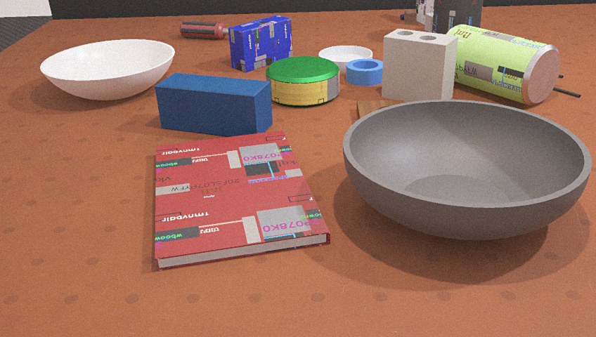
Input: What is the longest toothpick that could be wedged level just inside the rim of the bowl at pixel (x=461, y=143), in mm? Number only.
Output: 169
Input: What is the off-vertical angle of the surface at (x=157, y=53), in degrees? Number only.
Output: 33
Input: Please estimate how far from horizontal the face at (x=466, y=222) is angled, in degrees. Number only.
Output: 81
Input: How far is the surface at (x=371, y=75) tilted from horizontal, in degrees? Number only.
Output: 90
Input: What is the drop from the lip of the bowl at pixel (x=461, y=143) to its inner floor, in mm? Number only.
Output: 50
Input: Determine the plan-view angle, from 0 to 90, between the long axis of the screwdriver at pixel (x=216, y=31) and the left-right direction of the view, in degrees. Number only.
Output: 18
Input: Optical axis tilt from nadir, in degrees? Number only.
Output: 61
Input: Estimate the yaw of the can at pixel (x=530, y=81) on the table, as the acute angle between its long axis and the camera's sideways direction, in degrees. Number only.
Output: 53
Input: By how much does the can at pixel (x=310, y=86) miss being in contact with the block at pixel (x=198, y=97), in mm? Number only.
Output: 46
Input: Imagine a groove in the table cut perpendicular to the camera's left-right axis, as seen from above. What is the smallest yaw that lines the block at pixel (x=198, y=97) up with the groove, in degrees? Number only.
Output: 69
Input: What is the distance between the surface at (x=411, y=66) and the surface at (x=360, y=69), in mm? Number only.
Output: 82
